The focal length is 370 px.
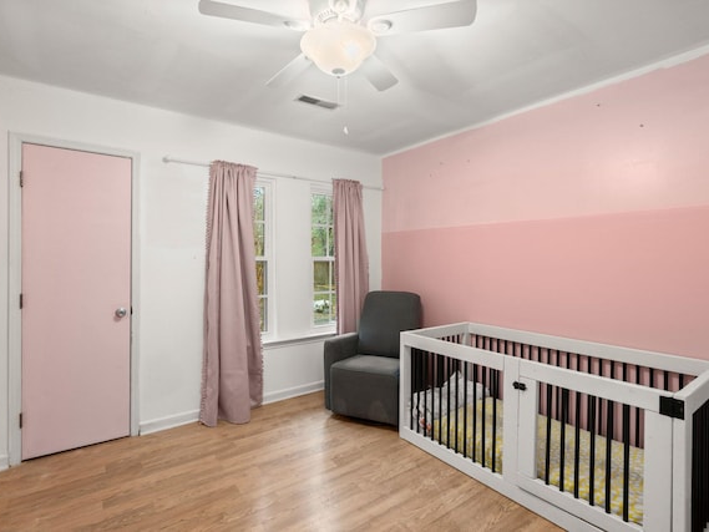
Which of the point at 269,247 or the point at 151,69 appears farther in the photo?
the point at 269,247

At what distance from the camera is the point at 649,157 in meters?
2.32

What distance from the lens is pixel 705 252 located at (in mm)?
2123

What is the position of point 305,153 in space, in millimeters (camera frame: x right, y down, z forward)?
(-486, -1107, 3630)

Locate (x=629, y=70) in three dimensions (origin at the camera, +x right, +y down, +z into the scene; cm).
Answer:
(170, -121, 236)

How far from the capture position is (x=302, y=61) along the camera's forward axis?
1.70m

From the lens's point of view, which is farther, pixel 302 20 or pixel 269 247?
pixel 269 247

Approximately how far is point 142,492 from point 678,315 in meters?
3.23

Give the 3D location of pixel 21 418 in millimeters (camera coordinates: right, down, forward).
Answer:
(-2159, 985, 2309)

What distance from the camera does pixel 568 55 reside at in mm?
2174

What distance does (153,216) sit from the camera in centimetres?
281

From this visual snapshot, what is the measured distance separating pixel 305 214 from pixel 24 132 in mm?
2161

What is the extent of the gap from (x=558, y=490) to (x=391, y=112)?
2684 mm

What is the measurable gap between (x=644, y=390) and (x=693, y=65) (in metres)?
1.86

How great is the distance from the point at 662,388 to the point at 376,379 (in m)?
1.76

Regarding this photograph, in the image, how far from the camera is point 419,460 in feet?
8.11

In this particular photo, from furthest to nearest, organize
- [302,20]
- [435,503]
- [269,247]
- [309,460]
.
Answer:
[269,247], [309,460], [435,503], [302,20]

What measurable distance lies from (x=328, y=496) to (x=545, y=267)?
2.14 meters

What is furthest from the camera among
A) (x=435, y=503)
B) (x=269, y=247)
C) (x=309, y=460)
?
(x=269, y=247)

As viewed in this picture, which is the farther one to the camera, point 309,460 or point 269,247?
point 269,247

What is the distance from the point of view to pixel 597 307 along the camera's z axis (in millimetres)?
2518

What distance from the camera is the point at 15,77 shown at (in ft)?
7.49

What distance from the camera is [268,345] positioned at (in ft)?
11.1
